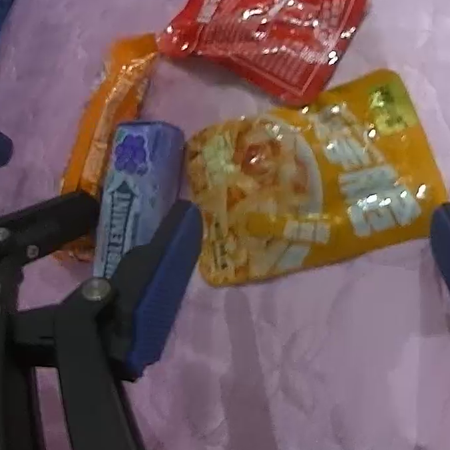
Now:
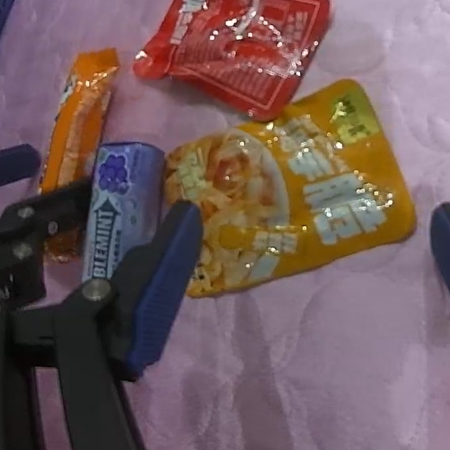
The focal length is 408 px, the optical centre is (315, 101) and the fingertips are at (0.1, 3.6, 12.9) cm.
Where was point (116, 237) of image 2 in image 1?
[133, 220]
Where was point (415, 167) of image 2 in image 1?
out of view
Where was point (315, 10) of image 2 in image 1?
out of view
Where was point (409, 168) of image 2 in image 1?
[445, 161]
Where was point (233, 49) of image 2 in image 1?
[266, 31]
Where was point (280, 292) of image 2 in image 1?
[308, 283]
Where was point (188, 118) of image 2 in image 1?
[216, 99]
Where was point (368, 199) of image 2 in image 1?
[404, 191]
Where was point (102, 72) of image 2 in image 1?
[139, 58]
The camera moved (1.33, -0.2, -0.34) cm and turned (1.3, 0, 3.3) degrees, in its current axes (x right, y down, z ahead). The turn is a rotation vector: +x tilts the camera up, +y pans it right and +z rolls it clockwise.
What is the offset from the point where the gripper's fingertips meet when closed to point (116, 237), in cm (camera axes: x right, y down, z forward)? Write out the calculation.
Same point in image 1: (133, 220)
Lens distortion: too large to triangulate
Estimated depth ≈ 13.6 cm
Right of the camera ≈ -7.6 cm
Down from the camera ≈ 5.2 cm
From the fingertips = (right, down, depth) - fingertips = (-7.6, 5.2, 13.6) - (0.1, 3.6, 12.9) = (-7.7, 1.6, 0.7) cm
Between the fingers? no
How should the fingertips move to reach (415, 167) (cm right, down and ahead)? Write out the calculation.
Same point in image 1: out of view, so can't triangulate
Estimated depth ≈ 13.6 cm
Right of the camera = (x - centre x) × depth / focal length = (415 - 315) × 13.6 / 408 = 3.3 cm
Down from the camera = (y - centre y) × depth / focal length = (167 - 101) × 13.6 / 408 = 2.2 cm
From the fingertips = (right, down, depth) - fingertips = (3.3, 2.2, 13.6) - (0.1, 3.6, 12.9) = (3.2, -1.4, 0.7) cm
Between the fingers? maybe
